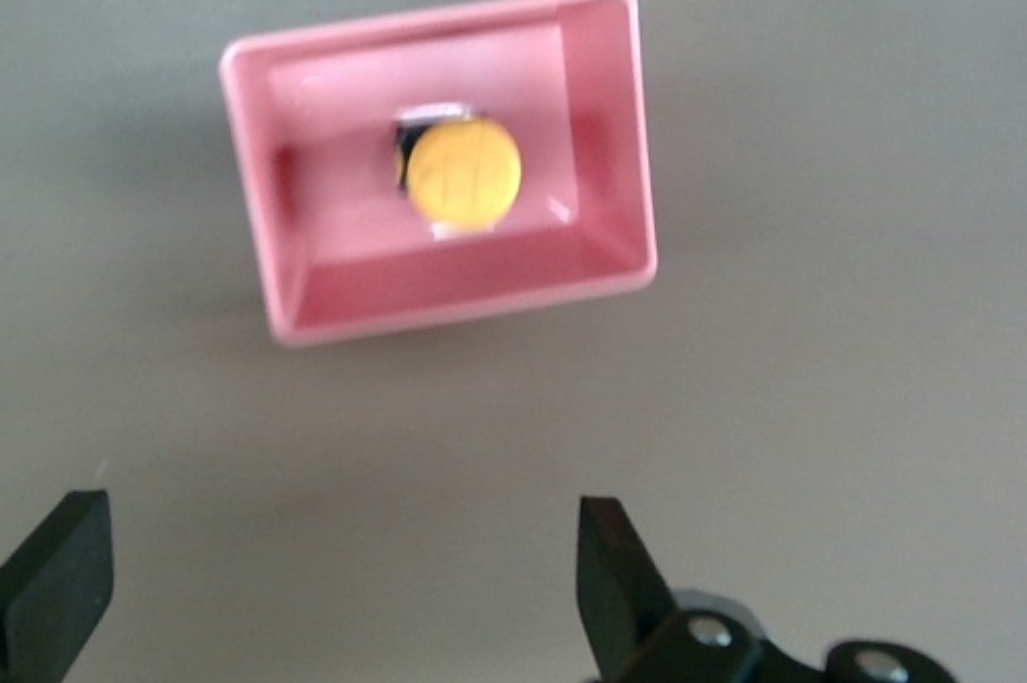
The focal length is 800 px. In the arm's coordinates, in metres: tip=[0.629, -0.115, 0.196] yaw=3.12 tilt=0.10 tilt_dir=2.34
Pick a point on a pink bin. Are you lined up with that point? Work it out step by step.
Pink bin: at (350, 260)
Going straight down, the gripper lands at: (343, 305)
Gap right in the image ≈ 0.004 m
Gap up in the image ≈ 0.008 m
Image right, in the arm's axes = (cos(yaw), sin(yaw)) = (cos(3.12), sin(3.12)) = (-1.000, 0.022)
Image up, in the arm's axes = (-sin(yaw), cos(yaw)) = (-0.022, -1.000)
Move = gap right × image right + gap up × image up = 0.004 × (-1.000, 0.022) + 0.008 × (-0.022, -1.000) = (-0.004, -0.008) m
Goal = tip + move = (0.629, -0.115) + (-0.004, -0.008) = (0.625, -0.123) m
Distance to move = √((-0.004)² + (-0.008)²) = 0.009 m
Lined up (within 0.02 m)? 0.009 < 0.02, so yes
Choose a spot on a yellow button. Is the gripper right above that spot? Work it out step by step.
Yellow button: at (466, 167)
Going straight down, the gripper lands at: (343, 305)
Gap right in the image ≈ 0.043 m
Gap up in the image ≈ 0.058 m
Image right, in the arm's axes = (cos(yaw), sin(yaw)) = (cos(3.12), sin(3.12)) = (-1.000, 0.022)
Image up, in the arm's axes = (-sin(yaw), cos(yaw)) = (-0.022, -1.000)
Move = gap right × image right + gap up × image up = 0.043 × (-1.000, 0.022) + 0.058 × (-0.022, -1.000) = (-0.044, -0.057) m
Goal = tip + move = (0.629, -0.115) + (-0.044, -0.057) = (0.585, -0.172) m
Distance to move = √((-0.044)² + (-0.057)²) = 0.072 m
Lined up (within 0.02 m)? 0.072 ≥ 0.02, so no
